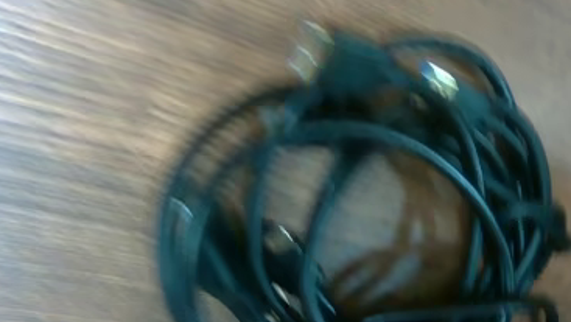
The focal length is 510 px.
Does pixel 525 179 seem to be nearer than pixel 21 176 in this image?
No

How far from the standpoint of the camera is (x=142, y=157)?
0.533 feet

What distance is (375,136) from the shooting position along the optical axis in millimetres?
171

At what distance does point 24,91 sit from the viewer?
150 mm

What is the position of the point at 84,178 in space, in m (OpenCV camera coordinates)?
(-0.060, 0.005, 0.158)

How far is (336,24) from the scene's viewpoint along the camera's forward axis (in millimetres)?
175

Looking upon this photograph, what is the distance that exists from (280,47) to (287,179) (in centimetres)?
4.5

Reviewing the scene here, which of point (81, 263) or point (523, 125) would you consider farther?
point (523, 125)

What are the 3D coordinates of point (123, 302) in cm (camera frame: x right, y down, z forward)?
(-5.2, 4.6, 16.7)

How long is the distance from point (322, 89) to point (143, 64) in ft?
0.184

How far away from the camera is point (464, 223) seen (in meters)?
0.204

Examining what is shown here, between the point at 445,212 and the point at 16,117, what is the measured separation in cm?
15.3

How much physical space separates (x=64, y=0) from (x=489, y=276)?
17.8 cm

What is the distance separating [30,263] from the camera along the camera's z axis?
157 millimetres

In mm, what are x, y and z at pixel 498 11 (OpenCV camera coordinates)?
(84, -59, 194)

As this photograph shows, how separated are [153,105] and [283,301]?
80 millimetres

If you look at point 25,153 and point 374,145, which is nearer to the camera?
point 25,153

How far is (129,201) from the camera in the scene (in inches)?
6.42

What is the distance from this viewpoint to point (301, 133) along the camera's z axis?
0.550 ft

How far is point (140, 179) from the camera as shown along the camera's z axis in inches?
6.42
